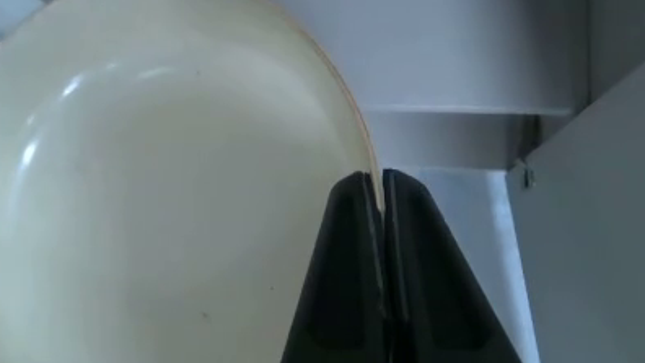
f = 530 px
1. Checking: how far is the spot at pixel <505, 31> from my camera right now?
Around 22.2 inches.
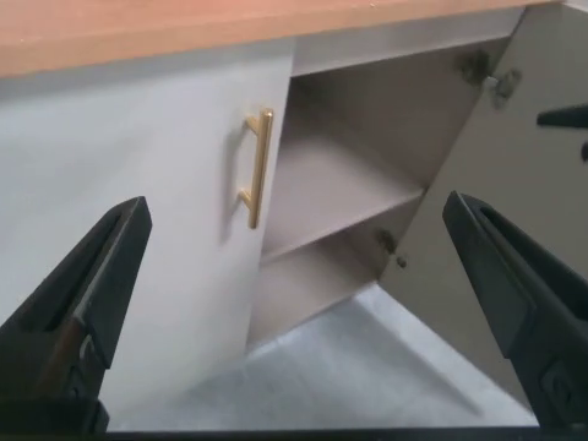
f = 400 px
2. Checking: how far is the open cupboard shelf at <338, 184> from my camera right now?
Around 29.7 inches.
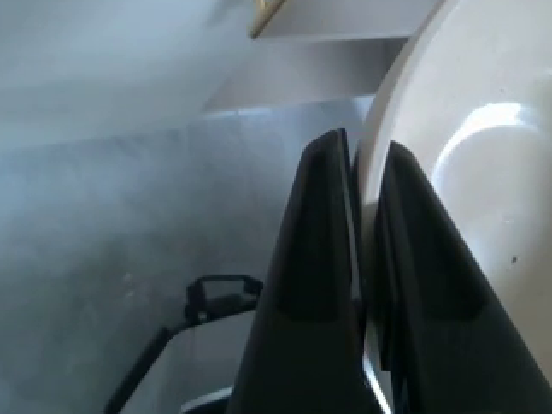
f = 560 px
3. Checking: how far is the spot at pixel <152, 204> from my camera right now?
Around 37.4 inches.
